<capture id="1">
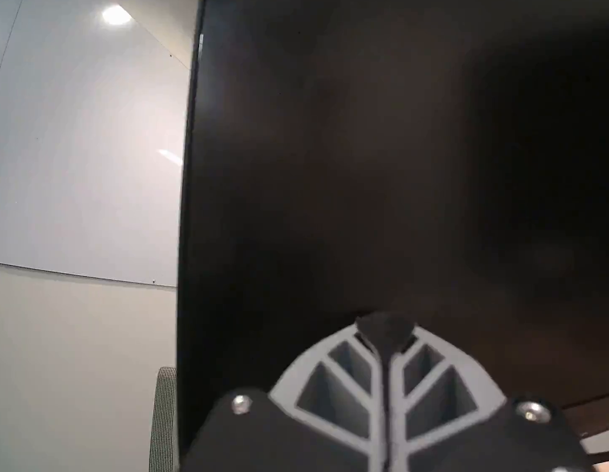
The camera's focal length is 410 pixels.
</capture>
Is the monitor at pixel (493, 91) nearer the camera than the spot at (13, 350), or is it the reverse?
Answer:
monitor at pixel (493, 91)
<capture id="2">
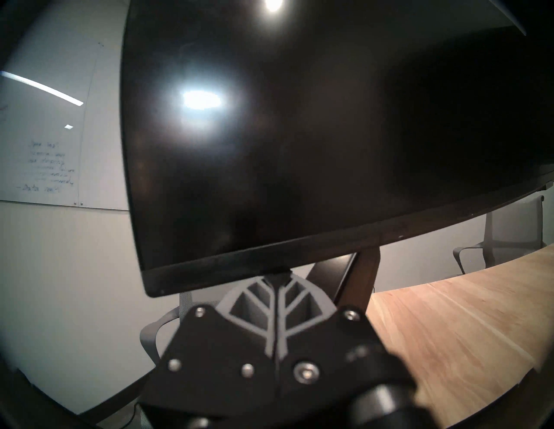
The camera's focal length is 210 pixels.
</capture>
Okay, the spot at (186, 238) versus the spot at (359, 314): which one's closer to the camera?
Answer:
spot at (359, 314)
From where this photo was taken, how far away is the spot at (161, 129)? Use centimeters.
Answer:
9.6
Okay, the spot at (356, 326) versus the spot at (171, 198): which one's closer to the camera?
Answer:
spot at (356, 326)
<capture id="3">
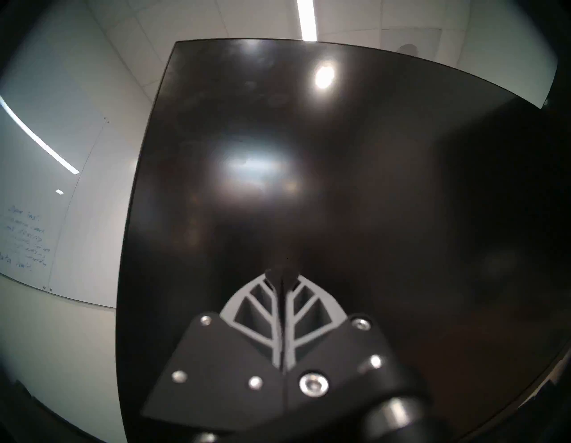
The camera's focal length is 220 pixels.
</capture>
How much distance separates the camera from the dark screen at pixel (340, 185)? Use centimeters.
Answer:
14.8
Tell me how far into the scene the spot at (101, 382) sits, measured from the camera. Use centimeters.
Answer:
88.4
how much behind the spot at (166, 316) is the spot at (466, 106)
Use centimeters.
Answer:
5.2
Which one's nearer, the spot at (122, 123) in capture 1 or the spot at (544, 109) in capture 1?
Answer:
spot at (544, 109) in capture 1
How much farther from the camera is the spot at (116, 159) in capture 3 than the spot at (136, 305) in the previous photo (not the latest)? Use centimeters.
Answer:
20.5
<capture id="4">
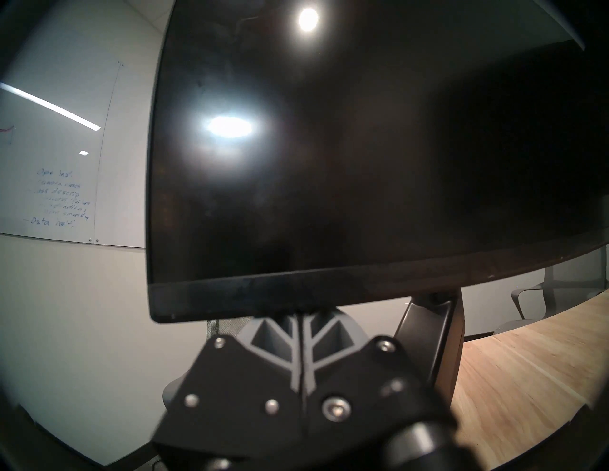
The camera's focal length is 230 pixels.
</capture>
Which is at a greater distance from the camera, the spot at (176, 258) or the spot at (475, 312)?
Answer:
spot at (475, 312)
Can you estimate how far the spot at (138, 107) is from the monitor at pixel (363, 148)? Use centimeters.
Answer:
189.6
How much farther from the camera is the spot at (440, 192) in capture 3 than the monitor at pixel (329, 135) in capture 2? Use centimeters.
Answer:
4.4
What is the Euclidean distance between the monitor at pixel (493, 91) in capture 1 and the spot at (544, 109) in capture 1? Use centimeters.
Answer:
2.7
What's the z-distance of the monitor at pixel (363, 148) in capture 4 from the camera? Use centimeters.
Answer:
10.4
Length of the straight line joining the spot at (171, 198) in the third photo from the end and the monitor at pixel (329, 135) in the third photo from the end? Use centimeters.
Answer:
8.4
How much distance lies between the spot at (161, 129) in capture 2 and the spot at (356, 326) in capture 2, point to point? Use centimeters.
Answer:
11.8
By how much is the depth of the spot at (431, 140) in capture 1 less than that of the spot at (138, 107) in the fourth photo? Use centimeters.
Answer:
122.4
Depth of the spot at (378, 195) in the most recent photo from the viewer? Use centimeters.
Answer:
10.4
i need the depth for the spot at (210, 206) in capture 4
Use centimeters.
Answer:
9.7
